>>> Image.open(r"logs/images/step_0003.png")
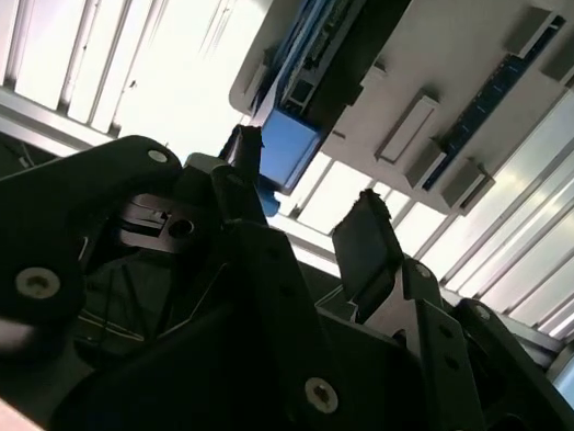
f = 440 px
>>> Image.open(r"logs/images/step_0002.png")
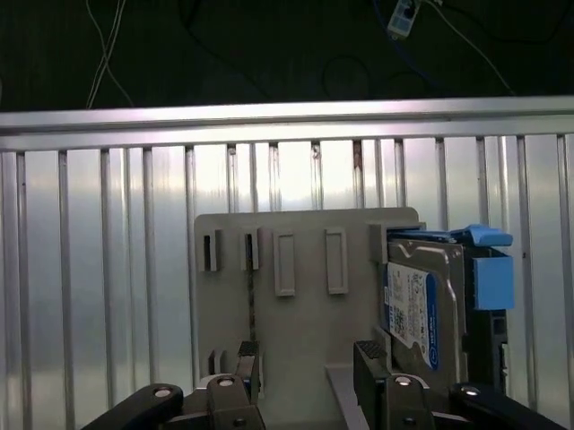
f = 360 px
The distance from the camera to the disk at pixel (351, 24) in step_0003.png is 15 cm.
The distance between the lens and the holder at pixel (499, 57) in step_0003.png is 30 cm.
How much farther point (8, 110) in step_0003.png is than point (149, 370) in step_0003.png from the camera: 26 cm.
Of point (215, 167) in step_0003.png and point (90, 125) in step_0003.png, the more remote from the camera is point (90, 125) in step_0003.png.
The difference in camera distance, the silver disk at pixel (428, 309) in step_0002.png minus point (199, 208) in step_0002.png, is -11 cm.
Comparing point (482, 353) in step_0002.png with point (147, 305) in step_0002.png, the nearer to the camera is point (482, 353) in step_0002.png.
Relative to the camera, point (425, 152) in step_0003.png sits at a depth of 33 cm.
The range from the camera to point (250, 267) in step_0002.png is 31 cm.
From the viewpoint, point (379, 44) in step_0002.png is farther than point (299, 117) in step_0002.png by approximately 85 cm.
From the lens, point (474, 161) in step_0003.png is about 34 cm away.
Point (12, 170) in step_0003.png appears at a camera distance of 125 cm.
